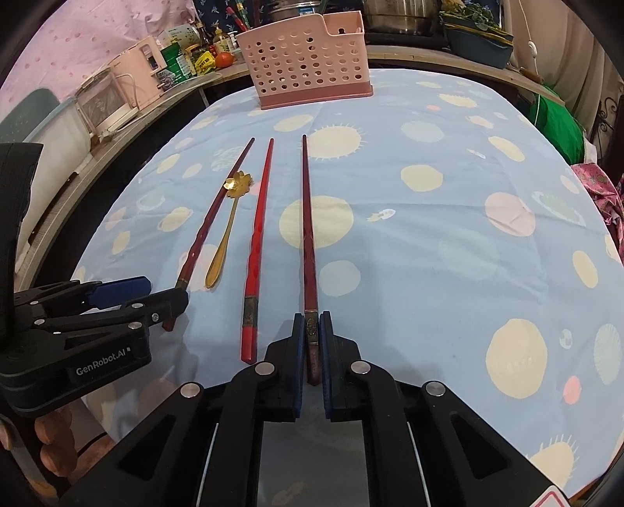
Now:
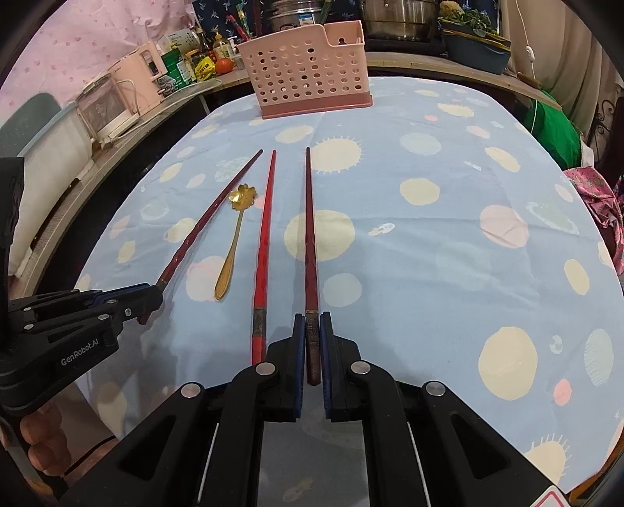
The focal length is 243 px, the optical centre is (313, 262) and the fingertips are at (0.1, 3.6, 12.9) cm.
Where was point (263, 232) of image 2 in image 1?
[257, 218]
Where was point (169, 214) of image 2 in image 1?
[164, 204]
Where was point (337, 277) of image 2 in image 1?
[334, 264]
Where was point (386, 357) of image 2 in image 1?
[387, 351]
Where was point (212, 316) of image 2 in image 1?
[202, 306]
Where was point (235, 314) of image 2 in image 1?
[226, 303]
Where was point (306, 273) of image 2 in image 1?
[305, 269]
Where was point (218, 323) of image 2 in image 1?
[208, 313]
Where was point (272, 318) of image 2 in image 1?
[264, 308]
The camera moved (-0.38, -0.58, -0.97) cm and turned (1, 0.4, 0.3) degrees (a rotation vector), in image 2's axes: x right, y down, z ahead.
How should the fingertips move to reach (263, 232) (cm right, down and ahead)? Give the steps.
Same point in image 1: (257, 218)
Lens distortion: small
With the camera's turn undone = (257, 218) rotated by (-1, -0.4, -0.3) degrees = (255, 223)
Parallax in y = 223 − 232 = -9 px, too small to triangulate
Depth by eye ≈ 19.1 cm
Right of the camera ≈ -4.1 cm
Down from the camera ≈ -2.4 cm
Offset = (right, down, depth) − fingertips = (-4.1, -2.4, 19.1) − (0.1, 3.6, 12.9) = (-4.2, -6.0, 6.2) cm
Between the fingers? no
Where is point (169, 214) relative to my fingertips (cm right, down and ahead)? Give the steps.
Same point in image 1: (164, 204)
Lens distortion: too large to triangulate
Depth by eye ≈ 24.6 cm
Right of the camera ≈ -17.1 cm
Down from the camera ≈ -5.6 cm
Offset = (right, down, depth) − fingertips = (-17.1, -5.6, 24.6) − (0.1, 3.6, 12.9) = (-17.2, -9.2, 11.7) cm
Between the fingers? no
